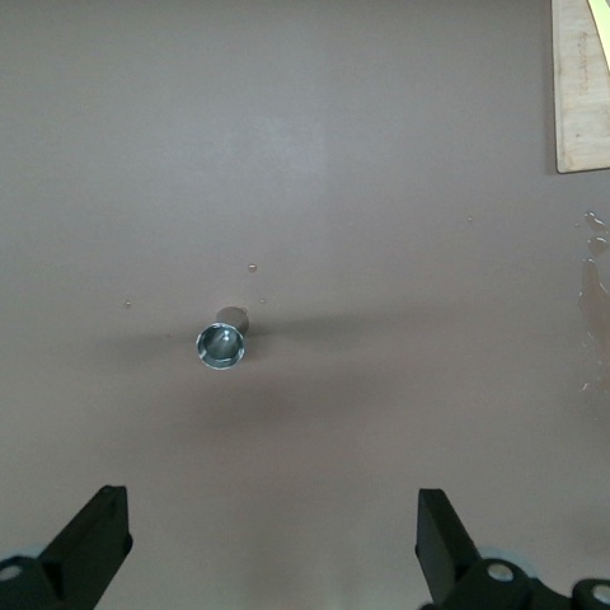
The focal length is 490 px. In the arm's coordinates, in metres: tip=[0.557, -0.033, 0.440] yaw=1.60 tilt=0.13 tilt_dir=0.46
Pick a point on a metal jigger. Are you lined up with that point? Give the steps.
Metal jigger: pixel (221, 345)
Where the gripper would land: (277, 286)
Offset right in the image ≈ -0.060 m
Offset up in the image ≈ -0.048 m
Image right, in the arm's axes = (cos(yaw), sin(yaw)) = (cos(1.60), sin(1.60)) = (-0.029, 1.000)
Image up, in the arm's axes = (-sin(yaw), cos(yaw)) = (-1.000, -0.029)
Move = offset right × image right + offset up × image up = -0.060 × (-0.029, 1.000) + (-0.048) × (-1.000, -0.029) = (0.050, -0.059) m
Target = tip + move = (0.557, -0.033) + (0.050, -0.059) = (0.607, -0.092) m
Distance to move = √(0.050² + (-0.059)²) = 0.077 m
Lined up (within 0.02 m)? 0.077 ≥ 0.02, so no
